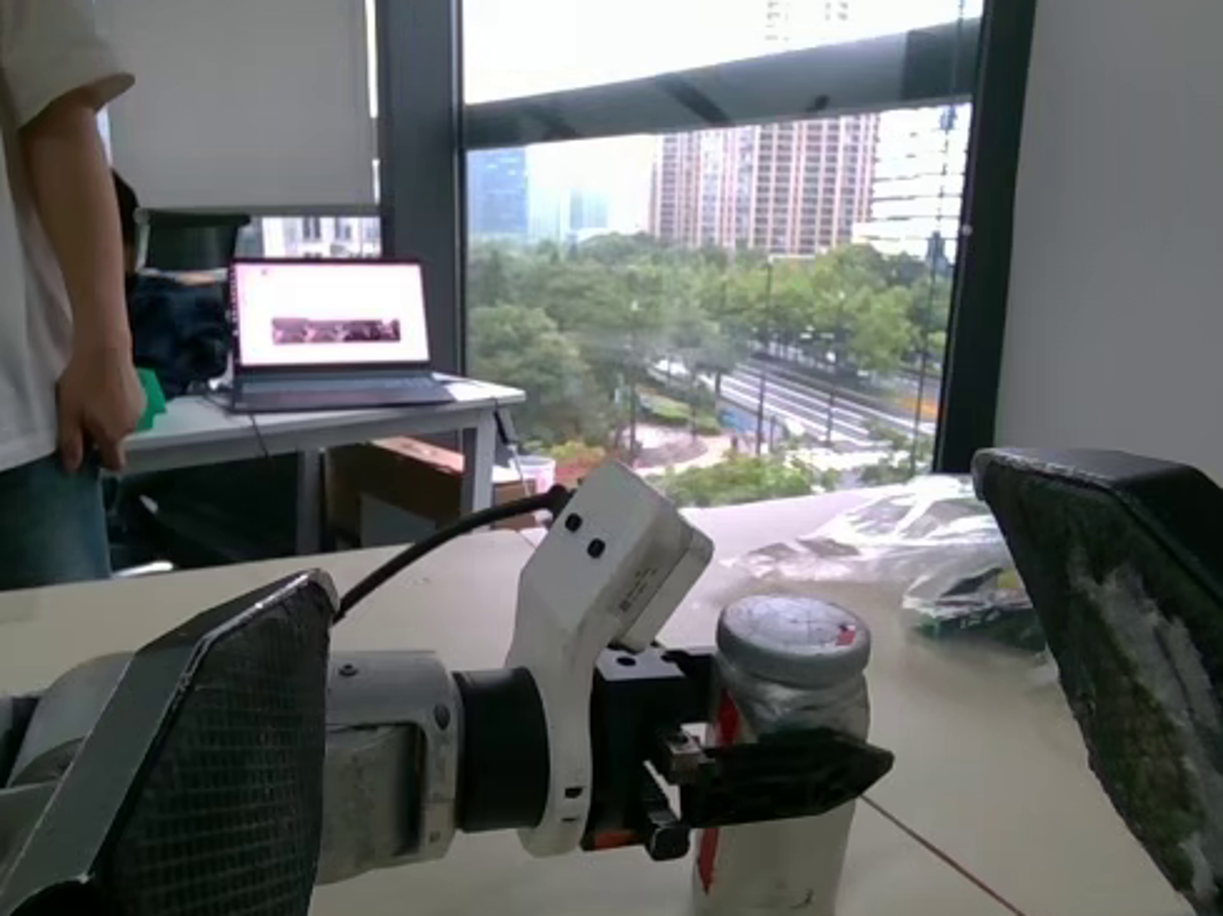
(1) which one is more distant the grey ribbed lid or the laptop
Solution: the laptop
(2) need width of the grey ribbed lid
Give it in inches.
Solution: ~1.9 inches
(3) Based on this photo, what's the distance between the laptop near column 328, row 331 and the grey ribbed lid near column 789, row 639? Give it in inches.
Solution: ~46.3 inches
